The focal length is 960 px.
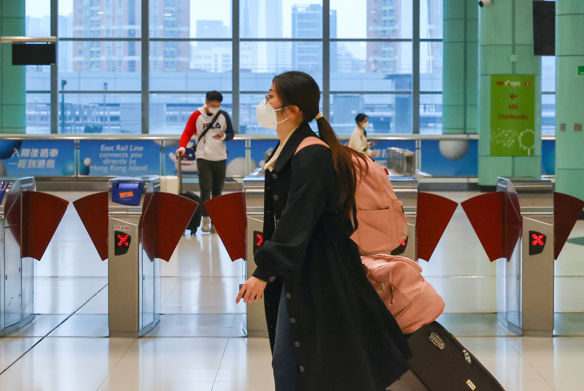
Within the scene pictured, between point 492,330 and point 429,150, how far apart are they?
13.9 metres

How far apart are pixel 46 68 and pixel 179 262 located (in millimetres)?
13579

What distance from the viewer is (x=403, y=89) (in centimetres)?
2196

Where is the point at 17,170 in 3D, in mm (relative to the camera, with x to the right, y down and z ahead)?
(-5628, -507, 19941)

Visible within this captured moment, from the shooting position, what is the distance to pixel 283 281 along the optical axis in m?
3.38

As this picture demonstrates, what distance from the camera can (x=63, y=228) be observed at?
1237 cm

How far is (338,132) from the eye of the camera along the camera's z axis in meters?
21.7

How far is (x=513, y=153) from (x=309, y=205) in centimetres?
1377

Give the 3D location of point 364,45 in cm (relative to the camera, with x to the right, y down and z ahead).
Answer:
(166, -342, 2175)

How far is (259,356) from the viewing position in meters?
5.56

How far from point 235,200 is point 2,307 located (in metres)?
1.61

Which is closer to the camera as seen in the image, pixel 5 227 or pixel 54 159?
pixel 5 227

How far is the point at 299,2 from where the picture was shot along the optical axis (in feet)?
70.9

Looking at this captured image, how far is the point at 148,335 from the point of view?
614 centimetres

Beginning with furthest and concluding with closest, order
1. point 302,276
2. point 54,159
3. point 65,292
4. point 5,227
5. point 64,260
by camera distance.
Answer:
point 54,159
point 64,260
point 65,292
point 5,227
point 302,276

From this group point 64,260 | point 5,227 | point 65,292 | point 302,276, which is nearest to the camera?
point 302,276

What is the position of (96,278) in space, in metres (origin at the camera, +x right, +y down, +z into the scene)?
(-1.70, 0.72, 8.41)

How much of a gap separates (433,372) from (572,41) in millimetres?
10189

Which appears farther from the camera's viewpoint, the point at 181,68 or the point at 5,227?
the point at 181,68

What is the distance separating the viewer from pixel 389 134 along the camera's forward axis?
21.1 meters

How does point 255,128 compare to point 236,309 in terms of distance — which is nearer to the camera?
point 236,309

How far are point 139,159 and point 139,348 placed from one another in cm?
1435

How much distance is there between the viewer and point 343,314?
3310 millimetres
